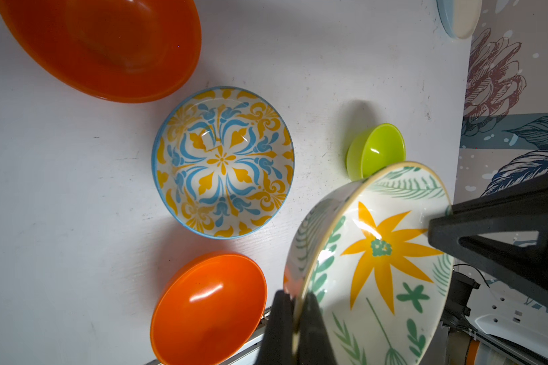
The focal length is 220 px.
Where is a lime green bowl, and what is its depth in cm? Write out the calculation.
Position in the image: (377, 148)
Edge pixels: (346, 163), (402, 137)
Span in pixels = sqrt((402 - 346)^2 + (163 - 137)^2) = 62 px
Real span ≈ 10.2 cm
Depth = focal length * real span / span in pixels = 220 * 10.2 / 62 = 36.2 cm
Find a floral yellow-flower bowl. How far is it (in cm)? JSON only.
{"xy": [222, 152], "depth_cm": 22.5}
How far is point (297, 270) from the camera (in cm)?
8.7
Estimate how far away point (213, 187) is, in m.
0.223
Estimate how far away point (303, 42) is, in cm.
30.6
